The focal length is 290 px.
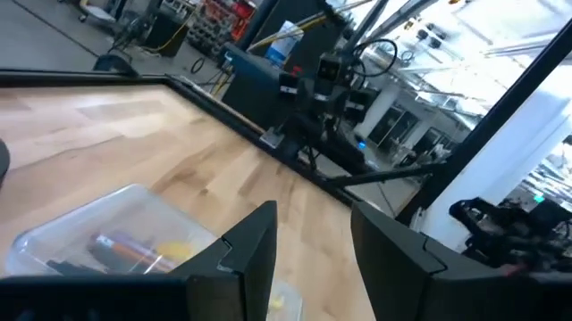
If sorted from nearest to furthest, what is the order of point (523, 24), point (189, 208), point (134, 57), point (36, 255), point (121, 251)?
point (36, 255), point (121, 251), point (189, 208), point (134, 57), point (523, 24)

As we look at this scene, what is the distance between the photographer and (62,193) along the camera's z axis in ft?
0.938

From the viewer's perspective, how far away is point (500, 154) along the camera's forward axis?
2.911 metres

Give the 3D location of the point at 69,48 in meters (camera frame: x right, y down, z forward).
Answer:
(-2.116, -1.111, 2.762)

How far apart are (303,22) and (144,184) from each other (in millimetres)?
1188

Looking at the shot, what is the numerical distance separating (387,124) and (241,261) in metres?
4.296

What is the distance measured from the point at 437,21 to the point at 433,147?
6.187 ft

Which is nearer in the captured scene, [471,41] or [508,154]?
[508,154]

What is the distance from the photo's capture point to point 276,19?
130.6 centimetres

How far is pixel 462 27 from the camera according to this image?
412.3cm

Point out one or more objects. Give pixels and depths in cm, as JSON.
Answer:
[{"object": "school supplies", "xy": [126, 252], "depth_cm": 27.1}]

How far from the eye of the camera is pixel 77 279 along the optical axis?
35mm

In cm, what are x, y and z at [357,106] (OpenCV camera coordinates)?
(13.9, -11.5, 58.5)

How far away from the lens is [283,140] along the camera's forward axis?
2.507ft

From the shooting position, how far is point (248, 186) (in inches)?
20.81

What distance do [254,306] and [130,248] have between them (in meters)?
0.259

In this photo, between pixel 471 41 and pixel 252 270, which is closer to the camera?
pixel 252 270

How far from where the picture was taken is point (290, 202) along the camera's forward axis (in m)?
0.574
